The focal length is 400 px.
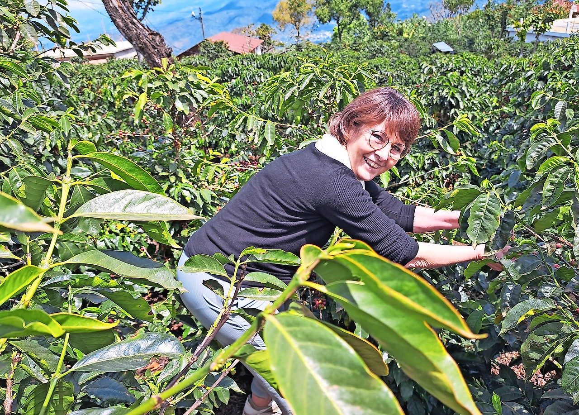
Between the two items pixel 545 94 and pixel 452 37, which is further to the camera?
pixel 452 37

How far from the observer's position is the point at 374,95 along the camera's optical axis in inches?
61.8

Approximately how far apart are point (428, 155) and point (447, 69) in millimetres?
2813

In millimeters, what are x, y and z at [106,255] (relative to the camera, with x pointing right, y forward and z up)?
(-319, 694, -83)

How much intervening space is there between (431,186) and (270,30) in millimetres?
36550

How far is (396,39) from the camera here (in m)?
28.8

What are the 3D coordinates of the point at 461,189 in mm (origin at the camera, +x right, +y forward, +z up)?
(528, 1228, 56)

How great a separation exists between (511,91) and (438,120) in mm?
1905

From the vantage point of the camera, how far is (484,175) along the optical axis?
13.1 feet

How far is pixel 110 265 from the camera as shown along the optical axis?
67 cm

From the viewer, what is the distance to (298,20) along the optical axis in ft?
151

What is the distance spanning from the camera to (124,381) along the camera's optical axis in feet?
3.40

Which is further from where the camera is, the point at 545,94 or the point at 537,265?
the point at 545,94

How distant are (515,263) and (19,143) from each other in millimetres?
2001

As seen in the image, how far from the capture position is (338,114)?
5.76ft

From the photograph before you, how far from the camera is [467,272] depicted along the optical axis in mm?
1295

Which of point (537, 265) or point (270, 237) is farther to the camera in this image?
point (270, 237)

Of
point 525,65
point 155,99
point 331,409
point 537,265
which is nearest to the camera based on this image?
point 331,409

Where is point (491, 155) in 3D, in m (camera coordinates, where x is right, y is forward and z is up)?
(1.99, 3.95, 0.51)

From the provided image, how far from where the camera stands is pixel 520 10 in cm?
2616

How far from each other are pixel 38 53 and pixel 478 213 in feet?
12.3

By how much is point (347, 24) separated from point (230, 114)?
35.3 meters

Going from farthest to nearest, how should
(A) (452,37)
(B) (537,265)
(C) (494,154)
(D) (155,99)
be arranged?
(A) (452,37) → (C) (494,154) → (D) (155,99) → (B) (537,265)
